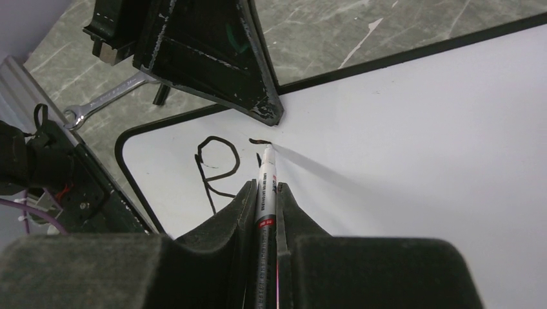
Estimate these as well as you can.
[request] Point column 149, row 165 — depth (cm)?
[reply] Estimated at 21.4 cm.
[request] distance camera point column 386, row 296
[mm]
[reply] Depth: 30 mm.
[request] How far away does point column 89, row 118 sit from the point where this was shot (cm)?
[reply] It's roughly 47.8 cm from the lens.
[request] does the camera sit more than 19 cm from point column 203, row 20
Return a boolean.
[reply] false
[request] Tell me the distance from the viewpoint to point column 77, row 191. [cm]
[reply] I'd say 44.7 cm.
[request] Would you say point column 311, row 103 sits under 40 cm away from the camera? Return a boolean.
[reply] true
